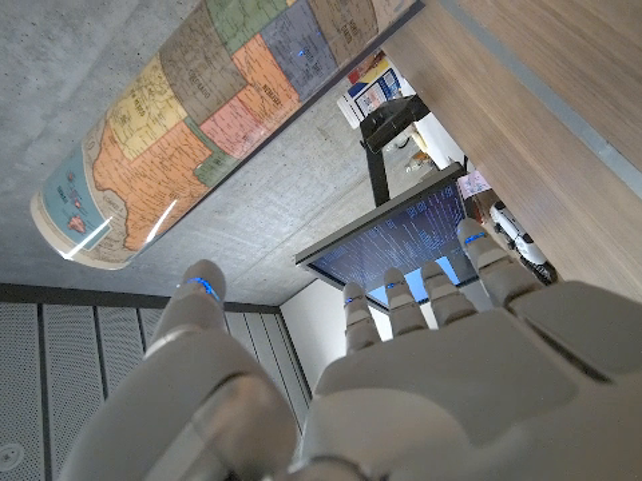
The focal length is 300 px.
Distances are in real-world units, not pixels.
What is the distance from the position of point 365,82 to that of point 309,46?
833mm

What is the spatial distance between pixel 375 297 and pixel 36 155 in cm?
107.7

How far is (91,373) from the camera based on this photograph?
130.0 cm

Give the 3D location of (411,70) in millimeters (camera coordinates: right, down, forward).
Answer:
(158, -271, 517)

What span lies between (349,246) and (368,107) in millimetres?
582

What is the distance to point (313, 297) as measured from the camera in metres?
2.529

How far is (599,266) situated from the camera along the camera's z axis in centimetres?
27.9

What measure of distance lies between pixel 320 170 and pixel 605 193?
1340 mm

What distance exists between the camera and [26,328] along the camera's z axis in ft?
4.041

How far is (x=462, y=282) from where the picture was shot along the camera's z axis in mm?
981

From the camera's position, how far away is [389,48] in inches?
22.35

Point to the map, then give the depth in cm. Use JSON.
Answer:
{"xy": [220, 108], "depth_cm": 28.0}

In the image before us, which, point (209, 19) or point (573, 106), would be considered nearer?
point (573, 106)

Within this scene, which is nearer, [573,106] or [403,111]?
[573,106]

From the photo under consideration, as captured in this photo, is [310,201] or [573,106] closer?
[573,106]

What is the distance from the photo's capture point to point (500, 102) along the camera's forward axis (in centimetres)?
28.8

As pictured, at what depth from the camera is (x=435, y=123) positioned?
33.60 inches

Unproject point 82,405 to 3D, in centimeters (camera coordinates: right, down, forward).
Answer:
(-93.7, 60.2, 121.3)
